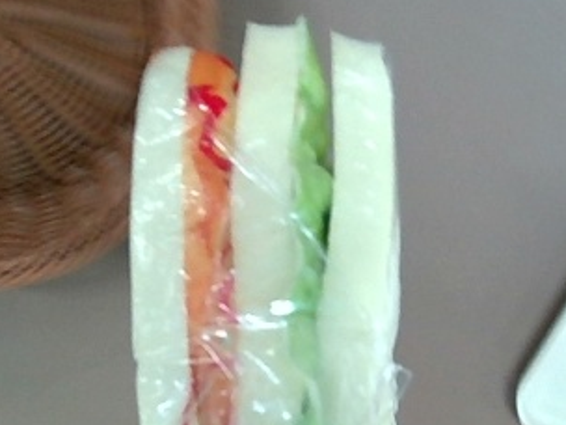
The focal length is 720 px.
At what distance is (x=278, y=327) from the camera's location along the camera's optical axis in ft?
0.38

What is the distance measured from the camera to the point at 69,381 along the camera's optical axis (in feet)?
1.59

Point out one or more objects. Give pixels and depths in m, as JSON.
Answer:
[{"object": "wrapped sandwich", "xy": [269, 327], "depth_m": 0.115}]

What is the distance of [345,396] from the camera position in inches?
4.46

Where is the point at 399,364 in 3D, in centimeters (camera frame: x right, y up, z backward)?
(7.5, -9.7, -45.4)

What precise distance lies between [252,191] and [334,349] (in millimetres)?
30

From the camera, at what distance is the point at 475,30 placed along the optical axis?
15.02 inches

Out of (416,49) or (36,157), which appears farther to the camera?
(36,157)

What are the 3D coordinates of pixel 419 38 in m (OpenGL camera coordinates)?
(0.074, 0.094, -0.386)

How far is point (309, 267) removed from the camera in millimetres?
120

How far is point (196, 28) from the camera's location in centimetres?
34.9

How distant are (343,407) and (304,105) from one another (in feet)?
0.18

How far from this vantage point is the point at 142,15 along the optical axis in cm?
38.5

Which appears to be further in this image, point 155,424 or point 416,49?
point 416,49

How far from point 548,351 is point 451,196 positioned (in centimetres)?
12.1

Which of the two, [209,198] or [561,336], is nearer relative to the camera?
[209,198]

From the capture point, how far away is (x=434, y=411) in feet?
1.52

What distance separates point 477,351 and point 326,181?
13.71 inches
